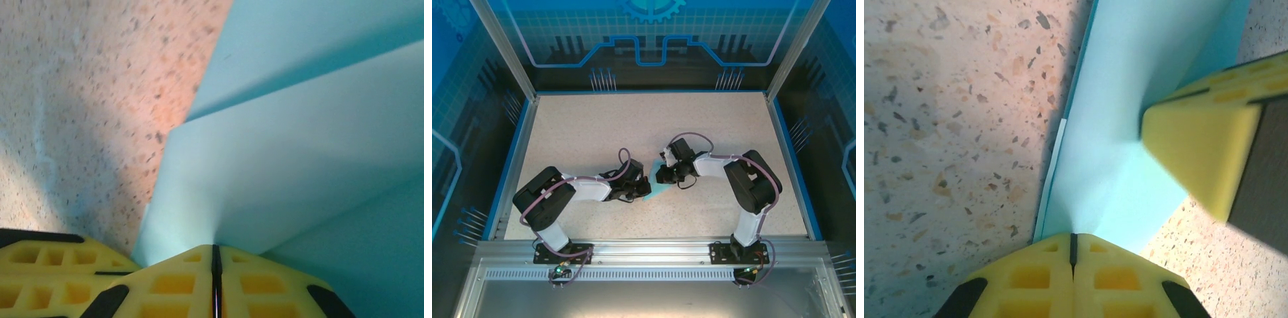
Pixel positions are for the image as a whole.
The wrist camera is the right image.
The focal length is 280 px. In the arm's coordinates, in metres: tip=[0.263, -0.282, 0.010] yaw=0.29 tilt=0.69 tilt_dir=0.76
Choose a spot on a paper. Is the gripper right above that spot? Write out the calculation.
Paper: at (1127, 83)
Going straight down, the gripper lands at: (1069, 245)
Error right in the picture ≈ 0.020 m
Error up in the picture ≈ 0.054 m
Picture right, in the arm's axes = (cos(yaw), sin(yaw)) = (cos(0.29), sin(0.29)) = (0.958, 0.286)
Picture up, in the arm's axes = (-sin(yaw), cos(yaw)) = (-0.286, 0.958)
Move = error right × picture right + error up × picture up = 0.020 × (0.958, 0.286) + 0.054 × (-0.286, 0.958) = (0.004, 0.057) m
New position = tip + move = (0.263, -0.282) + (0.004, 0.057) = (0.267, -0.225) m
Length of the move = √(0.004² + 0.057²) = 0.057 m
Lined up (within 0.02 m)? 0.057 ≥ 0.02, so no
